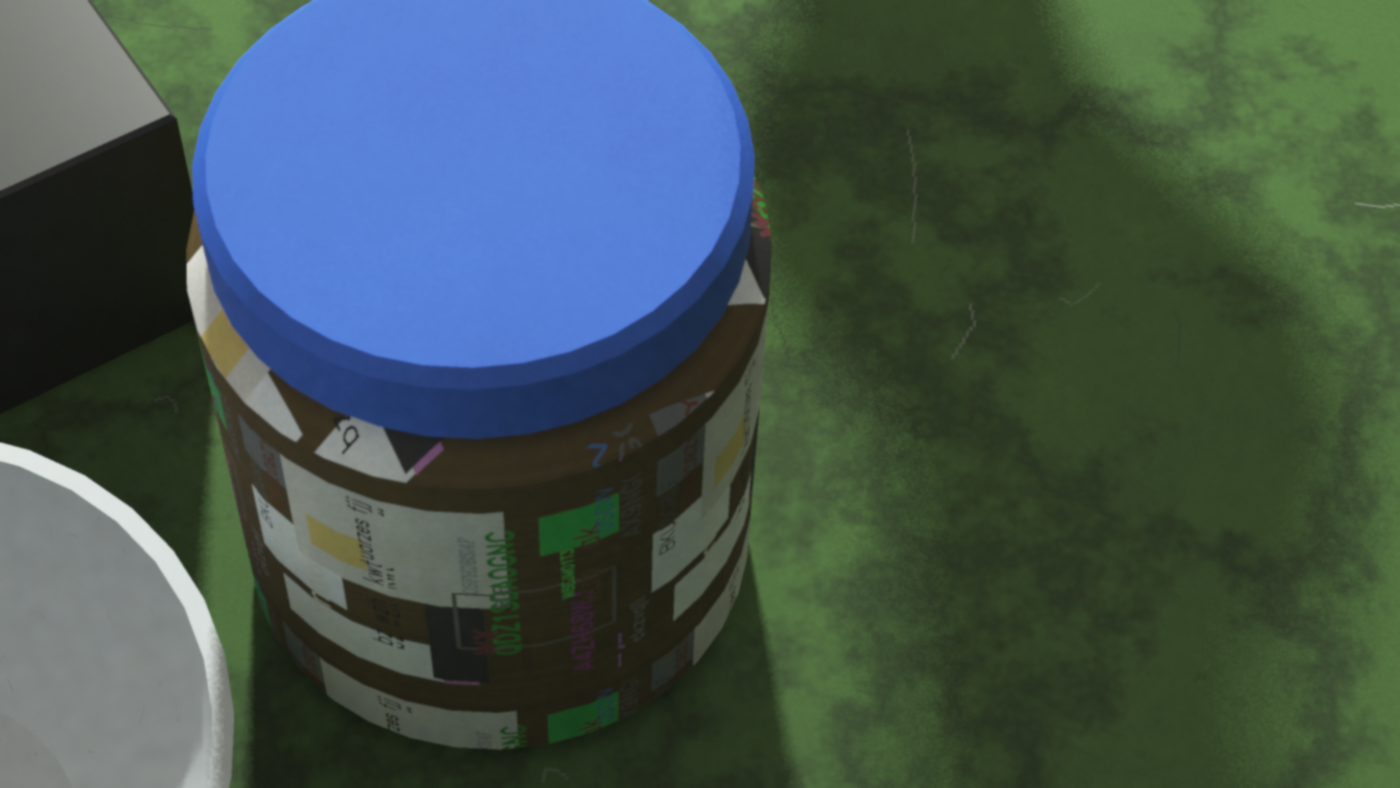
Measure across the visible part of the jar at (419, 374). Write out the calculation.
True size ≈ 7.7 cm
Opposite edges: (207, 374), (762, 374)
Size in the image = 762 − 207 = 555 px
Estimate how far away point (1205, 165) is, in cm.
46.9
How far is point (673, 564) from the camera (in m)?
0.36
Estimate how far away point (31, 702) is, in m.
0.39
